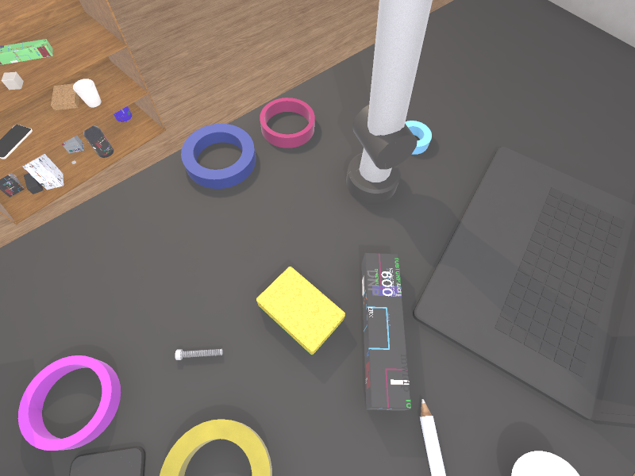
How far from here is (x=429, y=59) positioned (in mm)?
737

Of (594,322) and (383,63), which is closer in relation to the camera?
(383,63)

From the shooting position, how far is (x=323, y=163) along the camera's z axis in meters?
0.605

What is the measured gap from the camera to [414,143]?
47.9 centimetres

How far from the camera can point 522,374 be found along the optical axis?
1.474ft

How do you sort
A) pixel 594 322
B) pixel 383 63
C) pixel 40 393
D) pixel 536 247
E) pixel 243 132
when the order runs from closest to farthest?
pixel 383 63
pixel 40 393
pixel 594 322
pixel 536 247
pixel 243 132

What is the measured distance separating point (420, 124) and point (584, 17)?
1.759 feet

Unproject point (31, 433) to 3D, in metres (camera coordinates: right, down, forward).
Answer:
(-0.303, 0.207, 0.393)

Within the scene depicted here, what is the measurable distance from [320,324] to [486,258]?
255mm

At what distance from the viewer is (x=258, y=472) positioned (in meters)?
0.384

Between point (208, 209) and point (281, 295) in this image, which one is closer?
point (281, 295)

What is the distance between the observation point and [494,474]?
410mm

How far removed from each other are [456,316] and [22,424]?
510 mm

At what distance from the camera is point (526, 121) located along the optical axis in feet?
2.182

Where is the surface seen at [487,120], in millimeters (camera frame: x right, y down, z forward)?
(304, -209, 663)

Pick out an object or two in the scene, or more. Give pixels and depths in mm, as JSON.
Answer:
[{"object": "sponge", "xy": [301, 310], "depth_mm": 459}, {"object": "bolt", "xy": [197, 353], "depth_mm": 451}, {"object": "box", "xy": [384, 334], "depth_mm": 442}]

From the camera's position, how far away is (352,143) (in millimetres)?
628

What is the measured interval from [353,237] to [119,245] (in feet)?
1.093
